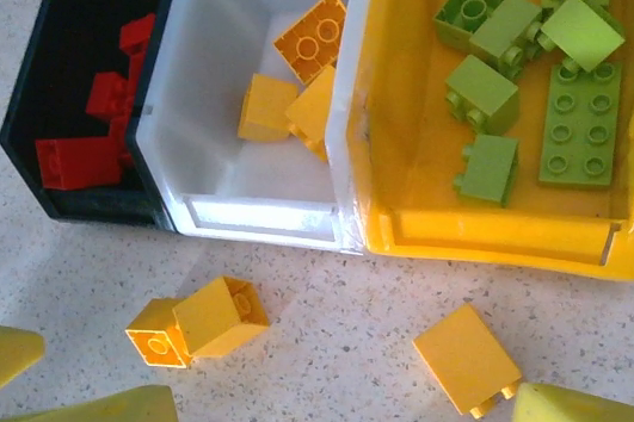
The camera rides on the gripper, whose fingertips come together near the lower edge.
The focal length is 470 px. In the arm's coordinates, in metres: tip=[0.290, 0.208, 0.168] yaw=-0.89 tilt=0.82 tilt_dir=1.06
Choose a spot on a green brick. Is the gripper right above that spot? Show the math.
Green brick: at (486, 180)
Where the gripper would land: (447, 390)
Error right in the picture ~ 0.024 m
Error up in the picture ~ 0.092 m
Picture right, in the arm's axes = (cos(yaw), sin(yaw)) = (cos(-0.89), sin(-0.89)) = (0.629, -0.777)
Picture up, in the arm's axes = (-sin(yaw), cos(yaw)) = (0.777, 0.629)
Move = error right * picture right + error up * picture up = 0.024 * (0.629, -0.777) + 0.092 * (0.777, 0.629) = (0.087, 0.039) m
Target = tip + move = (0.290, 0.208) + (0.087, 0.039) = (0.377, 0.247) m
Distance to move = sqrt(0.087**2 + 0.039**2) = 0.095 m
Lined up (within 0.02 m)? 0.095 >= 0.02, so no
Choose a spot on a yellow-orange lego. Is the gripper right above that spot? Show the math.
Yellow-orange lego: at (466, 357)
Where the gripper would land: (447, 390)
Error right in the picture ~ 0.009 m
Error up in the picture ~ 0.014 m
Picture right, in the arm's axes = (cos(yaw), sin(yaw)) = (cos(-0.89), sin(-0.89)) = (0.629, -0.777)
Picture up, in the arm's axes = (-sin(yaw), cos(yaw)) = (0.777, 0.629)
Move = error right * picture right + error up * picture up = 0.009 * (0.629, -0.777) + 0.014 * (0.777, 0.629) = (0.017, 0.002) m
Target = tip + move = (0.290, 0.208) + (0.017, 0.002) = (0.307, 0.210) m
Distance to move = sqrt(0.017**2 + 0.002**2) = 0.017 m
Lined up (within 0.02 m)? 0.017 < 0.02, so yes
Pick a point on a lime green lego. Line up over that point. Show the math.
Lime green lego: at (582, 112)
Where the gripper would land: (447, 390)
Error right in the picture ~ 0.072 m
Error up in the picture ~ 0.128 m
Picture right, in the arm's axes = (cos(yaw), sin(yaw)) = (cos(-0.89), sin(-0.89)) = (0.629, -0.777)
Picture up, in the arm's axes = (-sin(yaw), cos(yaw)) = (0.777, 0.629)
Move = error right * picture right + error up * picture up = 0.072 * (0.629, -0.777) + 0.128 * (0.777, 0.629) = (0.145, 0.025) m
Target = tip + move = (0.290, 0.208) + (0.145, 0.025) = (0.435, 0.233) m
Distance to move = sqrt(0.145**2 + 0.025**2) = 0.147 m
Lined up already (within 0.02 m)? 0.147 >= 0.02, so no
